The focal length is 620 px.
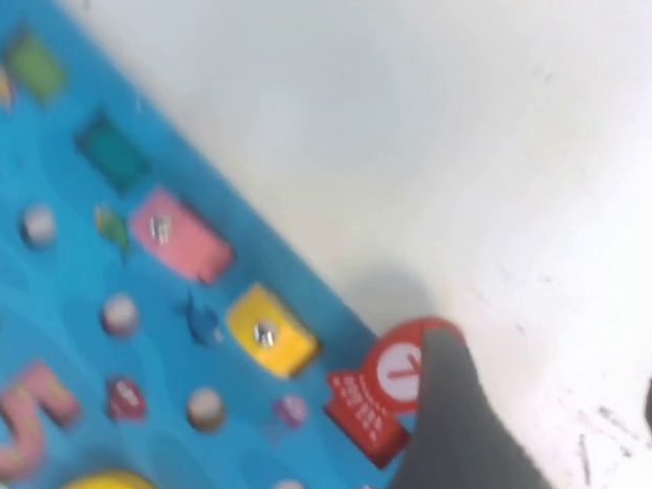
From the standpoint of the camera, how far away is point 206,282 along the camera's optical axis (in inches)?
7.87

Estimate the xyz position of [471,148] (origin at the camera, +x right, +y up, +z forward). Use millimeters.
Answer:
(47, 31, 205)

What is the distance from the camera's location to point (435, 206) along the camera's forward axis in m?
0.20

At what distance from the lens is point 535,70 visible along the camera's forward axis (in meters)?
0.21

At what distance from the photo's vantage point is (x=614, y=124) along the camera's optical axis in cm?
20.2

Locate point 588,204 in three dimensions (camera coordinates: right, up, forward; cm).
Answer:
(8.2, 1.3, 20.0)

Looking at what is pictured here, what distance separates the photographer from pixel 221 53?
21.5 centimetres

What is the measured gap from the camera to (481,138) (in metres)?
0.20

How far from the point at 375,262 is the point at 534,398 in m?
0.06

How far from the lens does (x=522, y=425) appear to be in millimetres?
194

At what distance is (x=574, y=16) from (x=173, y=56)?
133 mm

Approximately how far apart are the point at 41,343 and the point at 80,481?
0.05 meters

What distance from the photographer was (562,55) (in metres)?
0.20

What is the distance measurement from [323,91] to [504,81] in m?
0.06

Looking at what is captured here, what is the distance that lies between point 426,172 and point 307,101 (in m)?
0.05

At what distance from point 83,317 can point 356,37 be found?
129 millimetres

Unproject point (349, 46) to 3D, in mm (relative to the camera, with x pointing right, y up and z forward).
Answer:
(8, 66, 211)

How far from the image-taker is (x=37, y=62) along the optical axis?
21.7 cm
